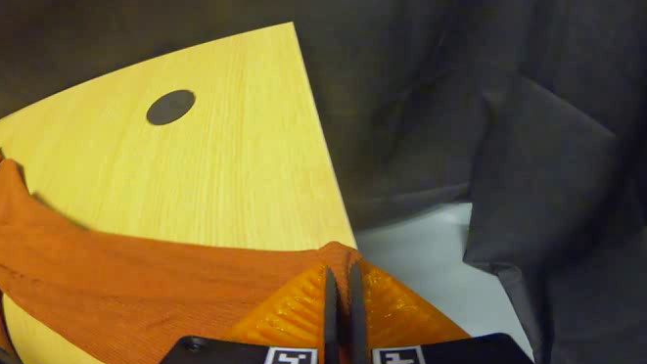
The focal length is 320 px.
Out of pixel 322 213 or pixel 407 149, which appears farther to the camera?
pixel 407 149

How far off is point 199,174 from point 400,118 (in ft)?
1.332

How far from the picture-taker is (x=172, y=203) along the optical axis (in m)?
0.203

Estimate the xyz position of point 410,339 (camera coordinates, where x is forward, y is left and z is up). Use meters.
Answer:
(0.083, -0.025, -0.056)

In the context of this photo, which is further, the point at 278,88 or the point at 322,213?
the point at 278,88

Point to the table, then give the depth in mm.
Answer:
(224,156), 226 mm

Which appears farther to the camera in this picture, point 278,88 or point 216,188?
point 278,88

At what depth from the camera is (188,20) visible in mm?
334

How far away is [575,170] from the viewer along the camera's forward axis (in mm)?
397

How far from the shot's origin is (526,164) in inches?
19.29

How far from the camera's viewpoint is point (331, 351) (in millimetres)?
81

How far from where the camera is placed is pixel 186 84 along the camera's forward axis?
0.303m

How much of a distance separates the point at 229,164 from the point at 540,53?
0.488 meters

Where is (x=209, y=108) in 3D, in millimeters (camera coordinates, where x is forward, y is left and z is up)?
(267, 105, 73)

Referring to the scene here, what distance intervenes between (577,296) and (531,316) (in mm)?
176

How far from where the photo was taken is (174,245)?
18.0 cm

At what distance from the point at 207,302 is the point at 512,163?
567mm

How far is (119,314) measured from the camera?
0.143 metres
